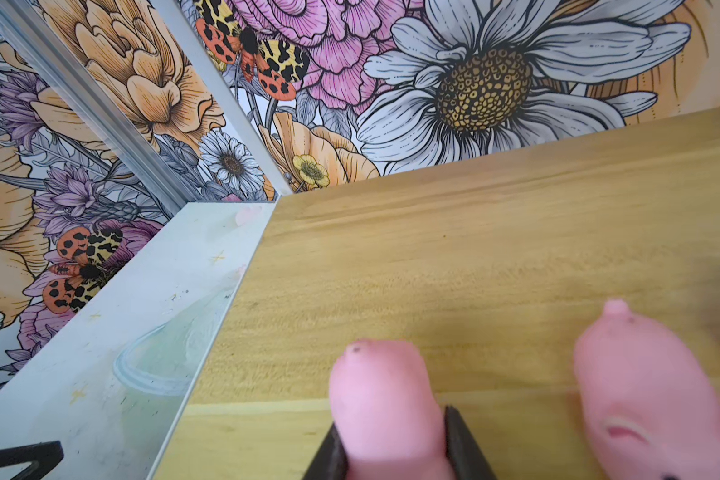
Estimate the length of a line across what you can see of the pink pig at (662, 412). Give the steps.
Real size ~ 3.4 cm
Opposite edges: (610, 477), (700, 368)
Apparent size = sqrt((700 - 610)**2 + (477 - 368)**2) = 141 px
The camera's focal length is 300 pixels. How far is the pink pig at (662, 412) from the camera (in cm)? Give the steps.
Distance = focal length * real size / apparent size = 300 * 3.4 / 141 = 7.2 cm
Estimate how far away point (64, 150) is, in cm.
50.0
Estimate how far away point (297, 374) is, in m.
0.130
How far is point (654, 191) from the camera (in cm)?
14.3
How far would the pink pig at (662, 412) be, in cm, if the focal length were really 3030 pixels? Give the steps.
Distance = focal length * real size / apparent size = 3030 * 3.4 / 141 = 73.1 cm
